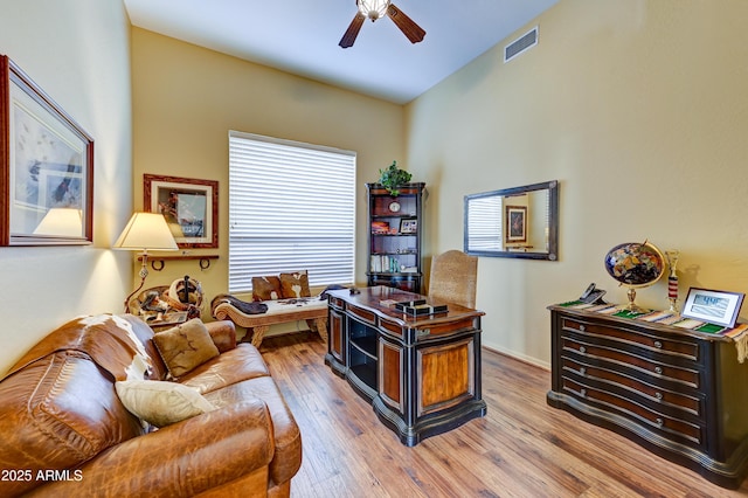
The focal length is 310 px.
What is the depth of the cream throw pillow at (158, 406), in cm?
120.2
